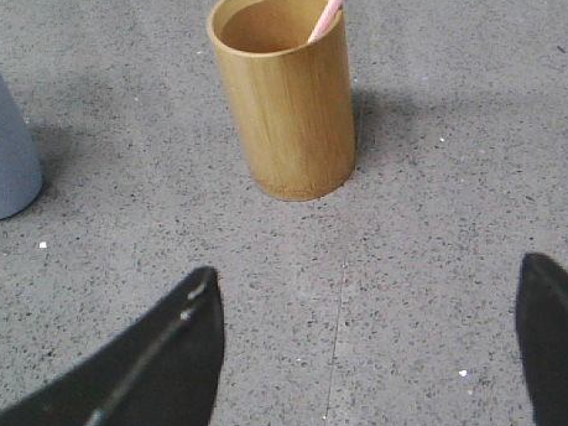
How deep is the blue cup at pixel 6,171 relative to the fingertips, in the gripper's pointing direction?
269 millimeters from the fingertips.

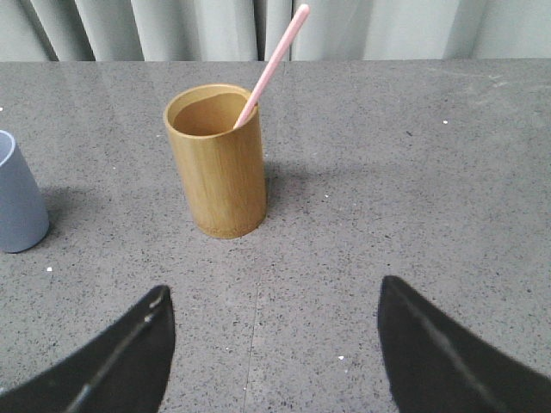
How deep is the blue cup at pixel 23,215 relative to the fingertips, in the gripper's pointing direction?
269 millimeters from the fingertips.

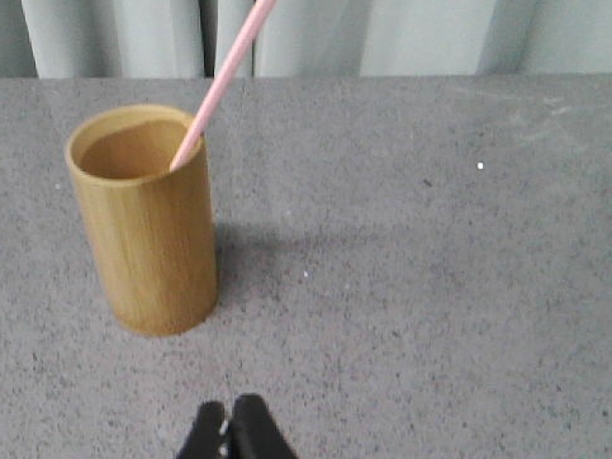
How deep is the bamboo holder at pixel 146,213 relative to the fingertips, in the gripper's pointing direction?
238 millimeters from the fingertips.

